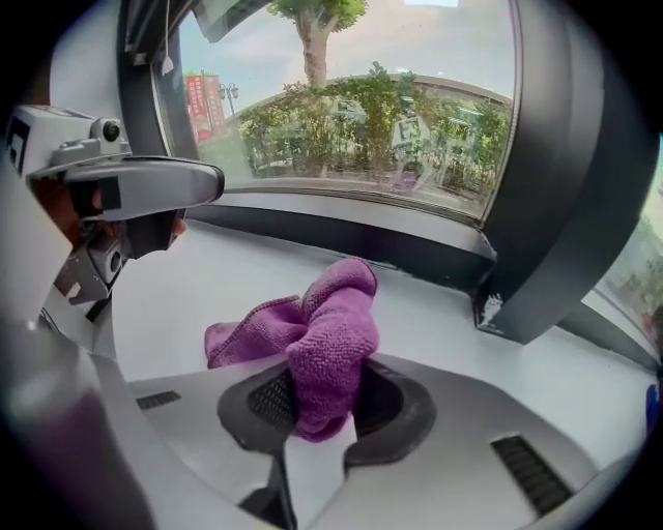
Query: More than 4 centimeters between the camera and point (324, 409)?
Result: yes
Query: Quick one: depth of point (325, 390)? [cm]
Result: about 7 centimeters
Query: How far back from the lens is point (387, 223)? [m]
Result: about 0.16 meters
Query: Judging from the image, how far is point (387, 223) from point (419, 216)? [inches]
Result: about 2 inches
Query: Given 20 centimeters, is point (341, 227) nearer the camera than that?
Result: yes
